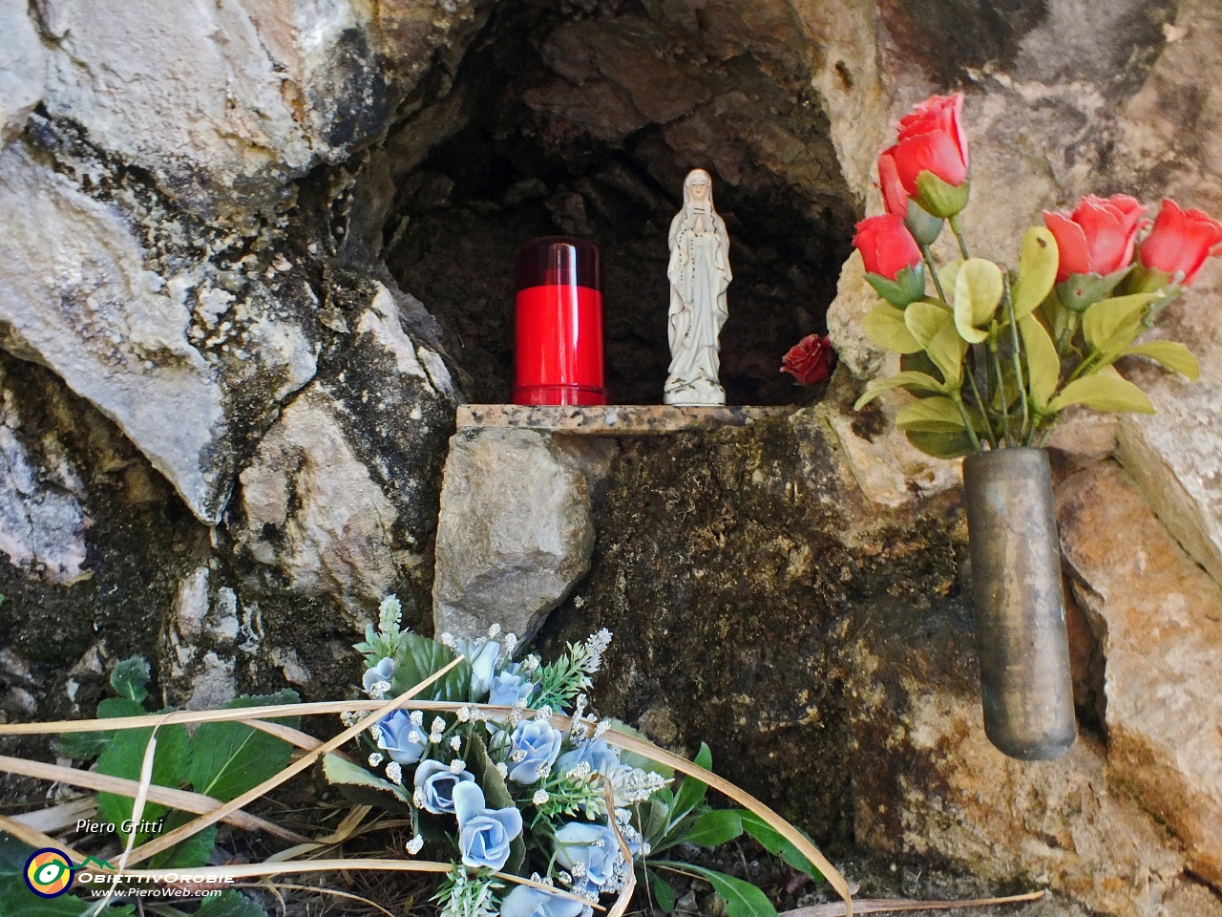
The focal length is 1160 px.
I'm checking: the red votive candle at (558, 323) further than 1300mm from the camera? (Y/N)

N

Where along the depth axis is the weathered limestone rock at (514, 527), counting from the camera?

848mm

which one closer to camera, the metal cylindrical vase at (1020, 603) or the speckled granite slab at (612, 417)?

the metal cylindrical vase

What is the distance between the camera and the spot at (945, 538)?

782mm

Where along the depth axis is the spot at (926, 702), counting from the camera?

769mm

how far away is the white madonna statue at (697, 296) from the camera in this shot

896mm

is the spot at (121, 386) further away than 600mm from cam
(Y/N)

Y

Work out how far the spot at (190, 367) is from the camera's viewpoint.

846mm

